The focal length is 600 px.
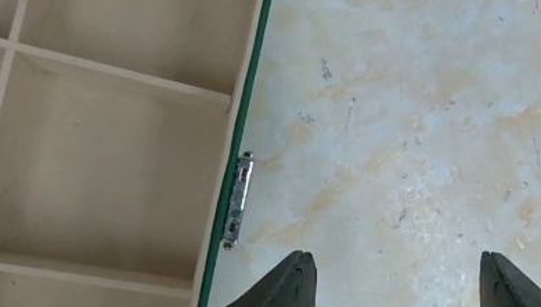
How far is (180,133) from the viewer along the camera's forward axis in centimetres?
28.0

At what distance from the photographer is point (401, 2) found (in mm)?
302

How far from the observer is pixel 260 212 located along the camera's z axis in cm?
28.6

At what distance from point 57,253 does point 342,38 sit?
160 millimetres

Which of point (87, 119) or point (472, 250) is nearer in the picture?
point (87, 119)

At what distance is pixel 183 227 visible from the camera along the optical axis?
10.89 inches

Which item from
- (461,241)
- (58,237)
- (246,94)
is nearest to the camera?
(246,94)

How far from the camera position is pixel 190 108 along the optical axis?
11.11 inches

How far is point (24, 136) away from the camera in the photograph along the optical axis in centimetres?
27.1

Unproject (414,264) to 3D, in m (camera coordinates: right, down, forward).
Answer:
(0.072, 0.056, 0.293)

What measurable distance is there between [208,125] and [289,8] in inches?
2.70

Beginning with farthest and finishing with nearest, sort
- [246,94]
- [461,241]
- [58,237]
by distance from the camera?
[461,241]
[58,237]
[246,94]

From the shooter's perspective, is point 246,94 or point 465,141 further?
point 465,141

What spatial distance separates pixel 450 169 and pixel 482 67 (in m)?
0.058

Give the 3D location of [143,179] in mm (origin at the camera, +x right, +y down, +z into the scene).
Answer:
(-53, 12, 276)

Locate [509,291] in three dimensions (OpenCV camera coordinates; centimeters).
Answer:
(4.5, 2.6, 10.5)

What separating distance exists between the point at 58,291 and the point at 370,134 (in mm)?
154

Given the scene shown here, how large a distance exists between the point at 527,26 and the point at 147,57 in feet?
0.644

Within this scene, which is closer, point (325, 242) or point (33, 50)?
point (33, 50)

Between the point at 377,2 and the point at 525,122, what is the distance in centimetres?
10.2

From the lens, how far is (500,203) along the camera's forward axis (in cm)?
30.1

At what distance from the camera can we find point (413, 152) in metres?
0.297

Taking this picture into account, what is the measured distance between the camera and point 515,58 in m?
0.309
